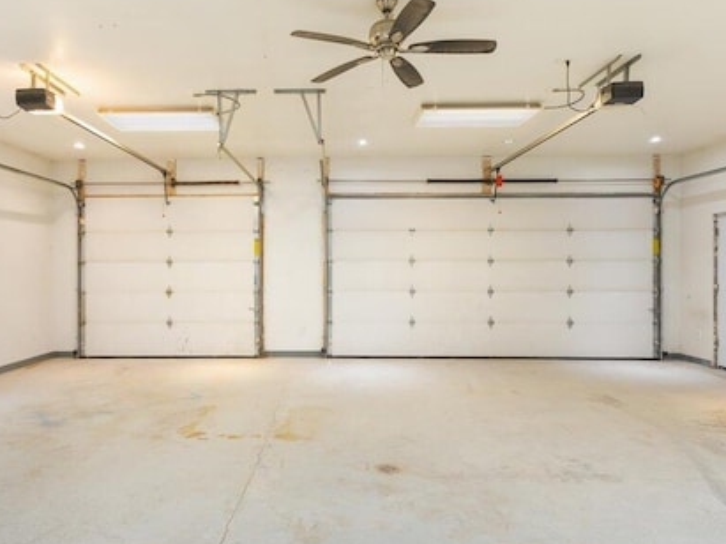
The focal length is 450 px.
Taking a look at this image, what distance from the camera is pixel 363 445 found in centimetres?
360

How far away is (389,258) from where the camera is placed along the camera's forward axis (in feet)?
23.5

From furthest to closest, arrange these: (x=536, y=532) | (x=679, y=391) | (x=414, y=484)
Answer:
(x=679, y=391) > (x=414, y=484) > (x=536, y=532)

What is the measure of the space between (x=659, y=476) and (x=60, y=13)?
16.6 ft

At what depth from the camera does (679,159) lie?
292 inches

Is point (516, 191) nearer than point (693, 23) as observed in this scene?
No

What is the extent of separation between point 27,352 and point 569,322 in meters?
8.15

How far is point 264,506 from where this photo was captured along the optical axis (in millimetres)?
2632

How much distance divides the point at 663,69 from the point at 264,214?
509cm

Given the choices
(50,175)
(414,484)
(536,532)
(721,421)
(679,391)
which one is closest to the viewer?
(536,532)

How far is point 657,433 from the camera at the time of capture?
4.10 meters

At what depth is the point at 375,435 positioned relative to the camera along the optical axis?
3844mm

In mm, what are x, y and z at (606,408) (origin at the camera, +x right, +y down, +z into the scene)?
(2368, 1351, 4784)

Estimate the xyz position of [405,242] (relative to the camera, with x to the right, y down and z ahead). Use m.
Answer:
(0.61, -0.46, 7.17)

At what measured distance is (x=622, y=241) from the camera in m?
7.37

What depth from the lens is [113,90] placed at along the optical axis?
13.6 ft

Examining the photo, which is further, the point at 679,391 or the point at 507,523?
the point at 679,391

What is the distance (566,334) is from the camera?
733 centimetres

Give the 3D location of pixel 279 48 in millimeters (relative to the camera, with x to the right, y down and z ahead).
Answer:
(-659, -1726, 3428)

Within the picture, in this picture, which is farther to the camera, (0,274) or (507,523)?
(0,274)

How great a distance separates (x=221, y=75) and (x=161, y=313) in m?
4.33

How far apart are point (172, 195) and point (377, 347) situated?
4012mm

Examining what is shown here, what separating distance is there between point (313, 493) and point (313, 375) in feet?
10.4
